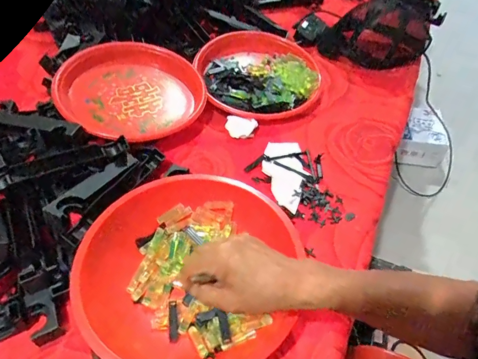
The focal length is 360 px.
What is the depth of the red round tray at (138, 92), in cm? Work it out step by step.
Opposite edges: (51, 92), (206, 92)
True size: about 27.7 cm
Size in pixels = 206 - 51 = 155 px
Distance from the camera = focal length * true size / size in pixels = 360 * 27.7 / 155 = 64.3 cm
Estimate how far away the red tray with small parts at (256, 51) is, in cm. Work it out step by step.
Opposite edges: (193, 62), (323, 89)
True size: about 27.0 cm
Size in pixels = sqrt((323 - 193)^2 + (89 - 62)^2) = 133 px
Distance from the camera = focal length * true size / size in pixels = 360 * 27.0 / 133 = 73.1 cm
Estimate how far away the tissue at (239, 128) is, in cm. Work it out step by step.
Opposite edges: (224, 126), (258, 126)
True size: about 6.1 cm
Size in pixels = 258 - 224 = 34 px
Distance from the camera = focal length * true size / size in pixels = 360 * 6.1 / 34 = 64.6 cm
